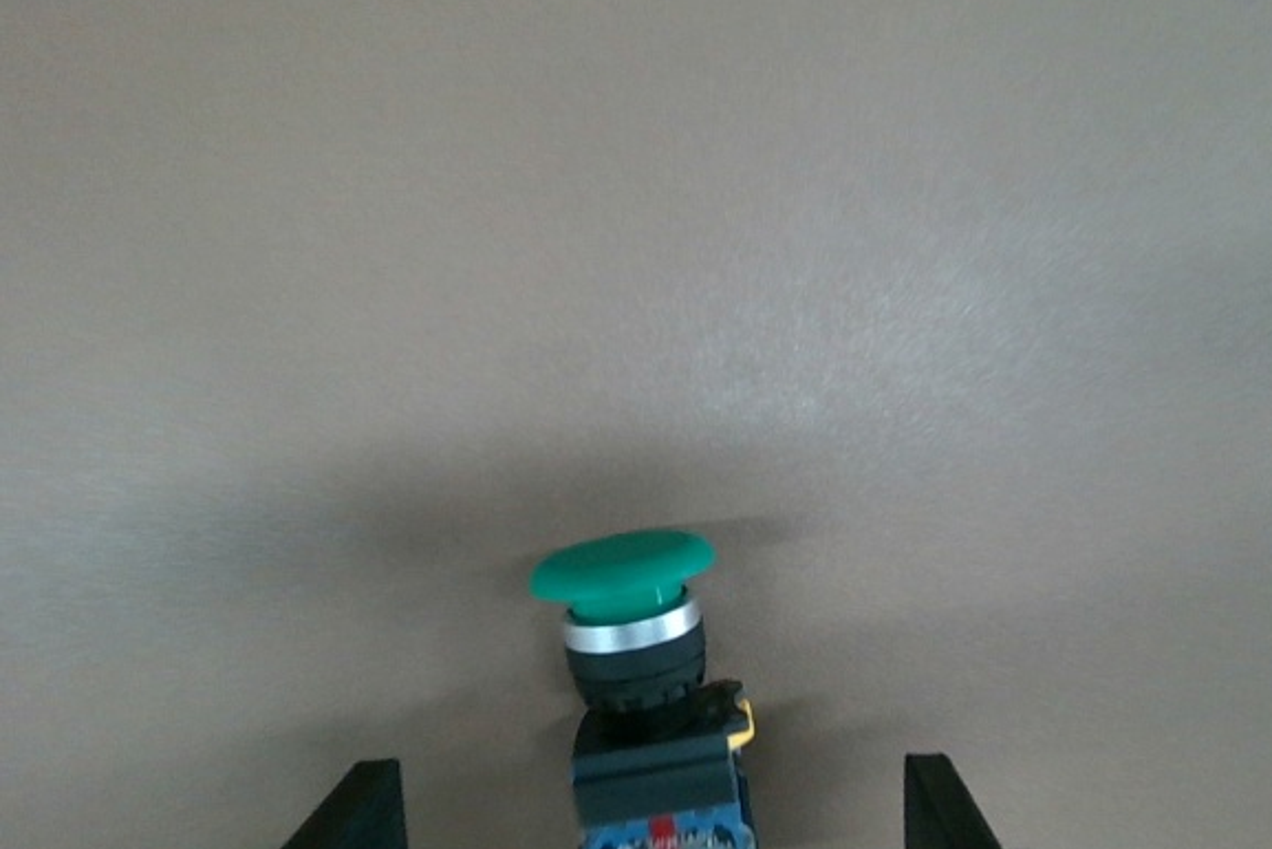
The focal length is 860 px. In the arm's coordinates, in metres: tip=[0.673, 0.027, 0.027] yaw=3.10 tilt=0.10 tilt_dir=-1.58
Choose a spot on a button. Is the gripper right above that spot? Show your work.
Button: at (653, 768)
Where the gripper would land: (654, 772)
Gap right in the image ≈ 0.000 m
Gap up in the image ≈ 0.001 m
Image right, in the arm's axes = (cos(yaw), sin(yaw)) = (cos(3.10), sin(3.10)) = (-0.999, 0.042)
Image up, in the arm's axes = (-sin(yaw), cos(yaw)) = (-0.042, -0.999)
Move = gap right × image right + gap up × image up = 0.000 × (-0.999, 0.042) + 0.001 × (-0.042, -0.999) = (0.000, -0.001) m
Goal = tip + move = (0.673, 0.027) + (0.000, -0.001) = (0.673, 0.026) m
Length of the move = √(0.000² + (-0.001)²) = 0.001 m
Lined up (within 0.02 m)? 0.001 < 0.02, so yes
